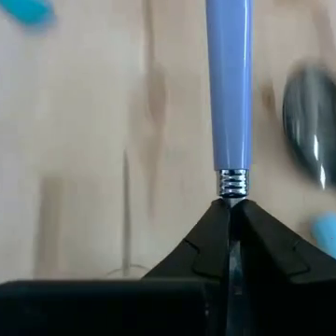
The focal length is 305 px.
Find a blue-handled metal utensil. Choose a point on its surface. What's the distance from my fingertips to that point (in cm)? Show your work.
Where the fingertips would meet: pixel (240, 216), depth: about 10.9 cm
Blue-handled metal utensil: pixel (230, 89), depth: about 10.3 cm
Forward = object depth - fingertip depth = 10.3 - 10.9 = -0.6 cm
Right of the fingertips: about -0.4 cm
Down from the fingertips: about -4.4 cm
Straight-line distance = sqrt(forward^2 + right^2 + down^2) = sqrt((-0.6)^2 + (-0.4)^2 + (-4.4)^2) = 4.5 cm
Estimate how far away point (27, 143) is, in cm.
16.5
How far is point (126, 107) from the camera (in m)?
0.174
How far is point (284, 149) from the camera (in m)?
0.173
